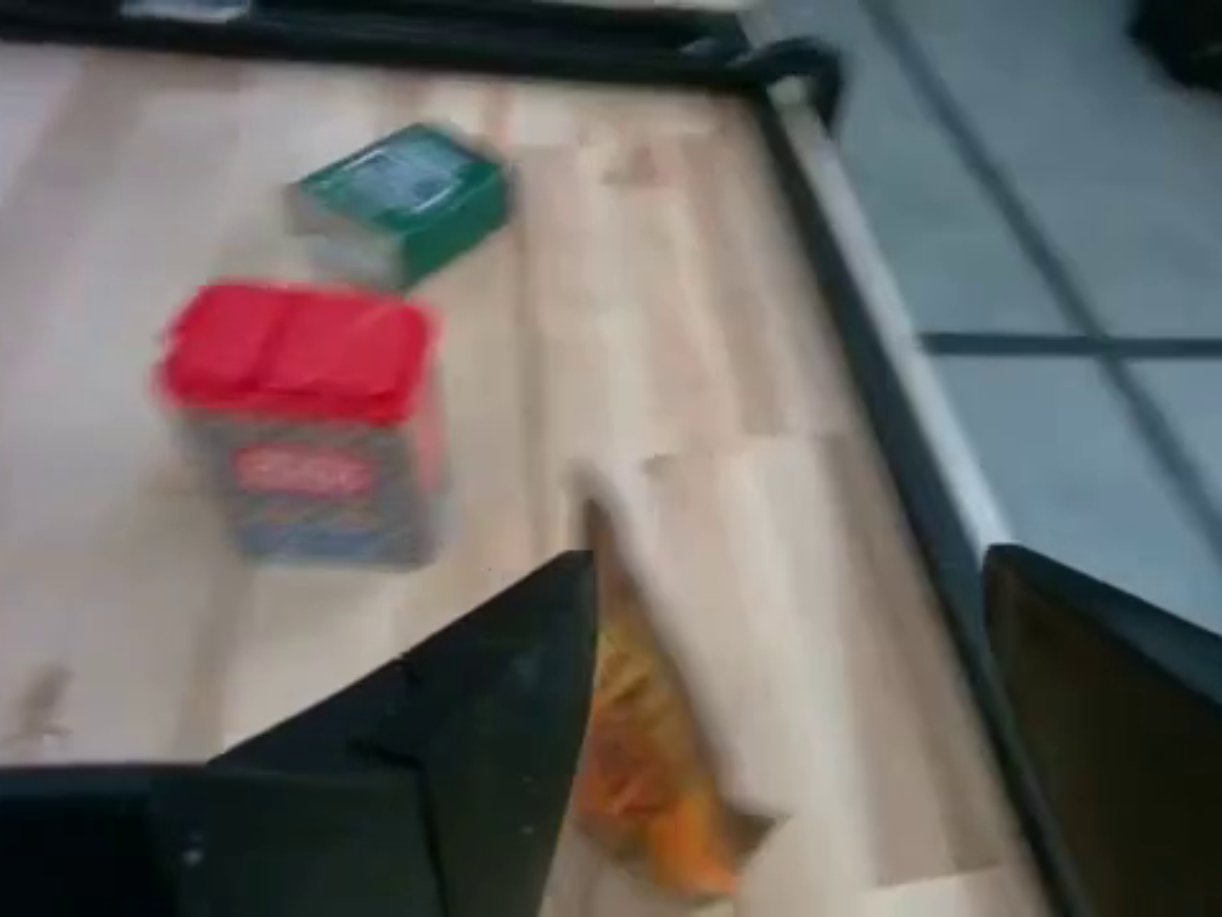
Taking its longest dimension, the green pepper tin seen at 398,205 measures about 0.089 metres.
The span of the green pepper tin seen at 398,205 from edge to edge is 0.063 metres.
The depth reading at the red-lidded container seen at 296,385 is 0.214 metres.
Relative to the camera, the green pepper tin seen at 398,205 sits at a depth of 0.347 metres.
